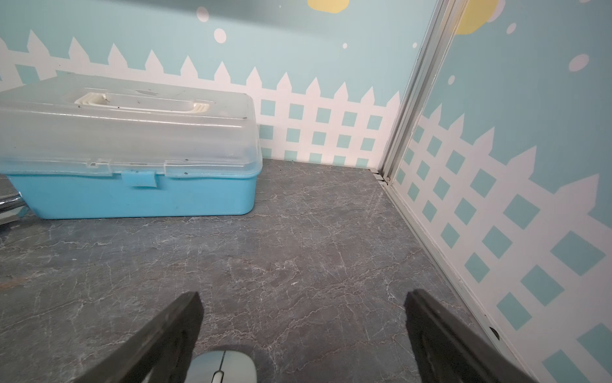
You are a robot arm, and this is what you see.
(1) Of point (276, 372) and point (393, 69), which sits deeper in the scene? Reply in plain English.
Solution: Of point (276, 372) and point (393, 69), the one with the larger depth is point (393, 69).
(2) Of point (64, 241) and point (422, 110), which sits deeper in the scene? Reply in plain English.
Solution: Of point (64, 241) and point (422, 110), the one with the larger depth is point (422, 110).
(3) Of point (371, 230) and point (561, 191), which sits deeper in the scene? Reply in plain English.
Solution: Of point (371, 230) and point (561, 191), the one with the larger depth is point (371, 230).
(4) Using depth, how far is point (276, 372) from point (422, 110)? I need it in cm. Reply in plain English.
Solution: Point (276, 372) and point (422, 110) are 45.6 centimeters apart.
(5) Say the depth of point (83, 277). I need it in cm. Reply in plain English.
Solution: In camera coordinates, point (83, 277) has a depth of 21.7 centimeters.
